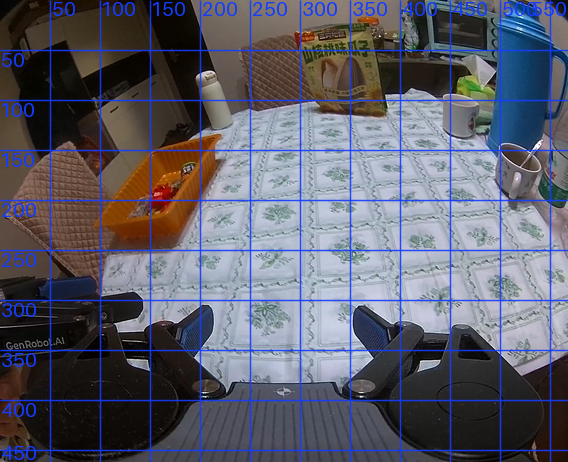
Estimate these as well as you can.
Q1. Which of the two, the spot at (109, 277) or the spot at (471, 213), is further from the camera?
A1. spot at (109, 277)

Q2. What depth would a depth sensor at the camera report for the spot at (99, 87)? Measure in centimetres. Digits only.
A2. 172.6

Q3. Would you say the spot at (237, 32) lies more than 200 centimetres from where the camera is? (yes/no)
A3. no

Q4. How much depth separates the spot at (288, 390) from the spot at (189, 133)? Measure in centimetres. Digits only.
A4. 281.3

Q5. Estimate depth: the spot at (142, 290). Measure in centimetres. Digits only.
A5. 37.2

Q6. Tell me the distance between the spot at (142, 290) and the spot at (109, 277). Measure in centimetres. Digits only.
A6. 11.1

